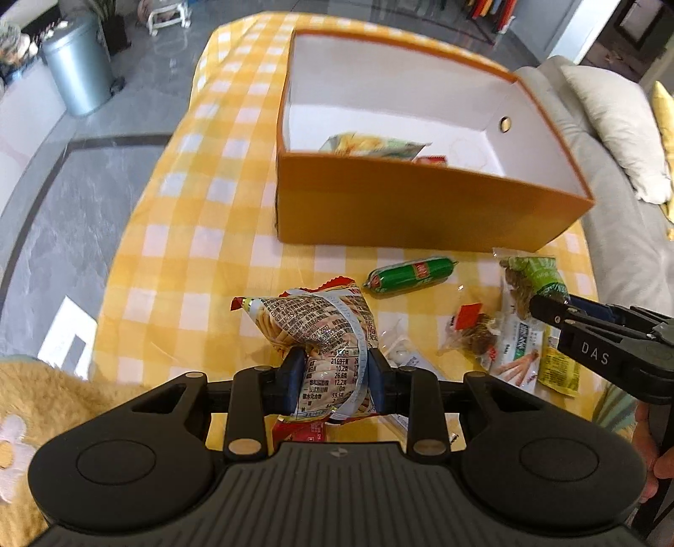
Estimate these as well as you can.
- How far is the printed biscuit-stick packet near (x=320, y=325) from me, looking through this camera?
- 139 mm
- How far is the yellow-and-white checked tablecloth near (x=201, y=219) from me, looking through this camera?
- 275 mm
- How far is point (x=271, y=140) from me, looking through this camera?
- 330 mm
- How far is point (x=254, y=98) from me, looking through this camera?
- 355 mm
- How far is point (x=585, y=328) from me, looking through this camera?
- 144 mm
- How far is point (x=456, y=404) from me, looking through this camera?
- 91 mm
